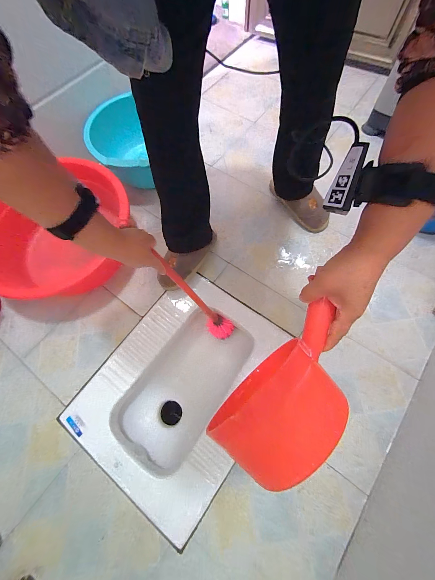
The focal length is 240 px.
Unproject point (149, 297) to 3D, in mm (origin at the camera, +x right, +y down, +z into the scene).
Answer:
(-209, 22, 730)

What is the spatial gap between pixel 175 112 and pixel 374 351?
2.582 ft

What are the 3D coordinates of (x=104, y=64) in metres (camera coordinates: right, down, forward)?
(-0.359, -0.716, 0.752)

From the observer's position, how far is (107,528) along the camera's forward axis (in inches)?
20.76

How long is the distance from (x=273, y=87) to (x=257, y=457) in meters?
1.310

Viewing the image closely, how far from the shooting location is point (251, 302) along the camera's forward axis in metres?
0.723

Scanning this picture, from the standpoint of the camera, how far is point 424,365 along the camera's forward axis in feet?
2.040

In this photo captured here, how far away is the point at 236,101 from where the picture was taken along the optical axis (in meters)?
1.078

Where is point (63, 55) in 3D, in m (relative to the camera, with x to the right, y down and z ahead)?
(-0.437, -0.666, 0.674)

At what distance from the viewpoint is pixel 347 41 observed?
17.02 inches

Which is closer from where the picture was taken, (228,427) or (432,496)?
(228,427)

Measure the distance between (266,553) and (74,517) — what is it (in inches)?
17.03

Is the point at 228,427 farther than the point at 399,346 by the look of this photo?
No

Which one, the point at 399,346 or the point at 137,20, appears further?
the point at 399,346

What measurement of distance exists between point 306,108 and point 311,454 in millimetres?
636

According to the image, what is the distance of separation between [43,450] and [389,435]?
2.781 ft

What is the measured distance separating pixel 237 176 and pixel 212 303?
0.507 meters

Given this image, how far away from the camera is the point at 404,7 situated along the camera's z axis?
0.886 meters

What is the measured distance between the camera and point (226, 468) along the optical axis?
567mm

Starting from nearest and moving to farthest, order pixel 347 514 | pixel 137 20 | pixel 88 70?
pixel 137 20 < pixel 347 514 < pixel 88 70

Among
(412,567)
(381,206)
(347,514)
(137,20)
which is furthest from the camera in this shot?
(347,514)

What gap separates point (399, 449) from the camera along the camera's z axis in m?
0.537

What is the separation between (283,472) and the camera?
0.239 metres
